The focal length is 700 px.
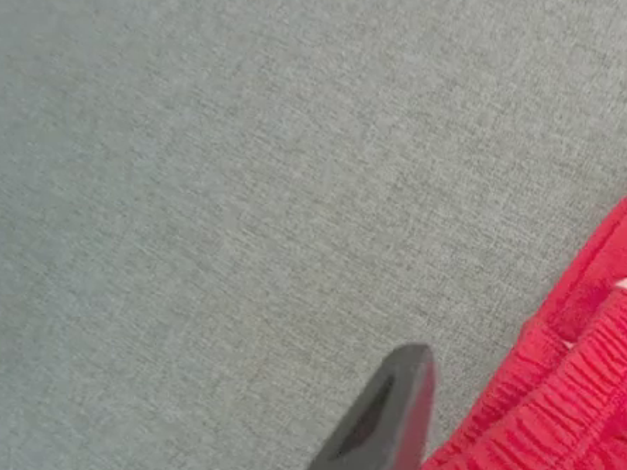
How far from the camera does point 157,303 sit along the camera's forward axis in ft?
0.840

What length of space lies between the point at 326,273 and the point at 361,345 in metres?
0.027

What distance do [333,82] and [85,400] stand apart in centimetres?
13.5

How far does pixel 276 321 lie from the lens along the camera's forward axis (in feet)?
0.764

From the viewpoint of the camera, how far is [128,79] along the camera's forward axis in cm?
29.1

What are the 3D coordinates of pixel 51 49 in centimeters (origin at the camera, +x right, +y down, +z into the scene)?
(-9.5, -7.0, 31.5)

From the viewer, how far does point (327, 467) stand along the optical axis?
85 millimetres

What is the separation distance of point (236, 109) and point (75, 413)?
4.55 inches

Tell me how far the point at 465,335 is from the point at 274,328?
63mm

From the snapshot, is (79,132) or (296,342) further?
(79,132)

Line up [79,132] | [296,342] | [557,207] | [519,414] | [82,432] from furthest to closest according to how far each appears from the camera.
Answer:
[79,132] > [82,432] > [296,342] > [557,207] > [519,414]

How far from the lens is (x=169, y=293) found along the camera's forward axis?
0.254 m

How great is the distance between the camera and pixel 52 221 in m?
0.287

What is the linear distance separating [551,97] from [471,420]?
10.4 centimetres

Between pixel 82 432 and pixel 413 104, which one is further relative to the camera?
pixel 82 432

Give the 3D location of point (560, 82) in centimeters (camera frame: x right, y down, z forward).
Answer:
(7.6, -4.9, 21.4)

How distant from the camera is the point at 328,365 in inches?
8.66

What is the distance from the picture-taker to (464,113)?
0.737ft

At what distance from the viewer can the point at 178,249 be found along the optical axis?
258mm

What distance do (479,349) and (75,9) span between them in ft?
0.704

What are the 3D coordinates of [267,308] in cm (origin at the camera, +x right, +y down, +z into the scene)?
(-1.4, 2.4, 23.6)

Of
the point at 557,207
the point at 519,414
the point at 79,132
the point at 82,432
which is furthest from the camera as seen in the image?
the point at 79,132

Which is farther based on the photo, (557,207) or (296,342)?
(296,342)
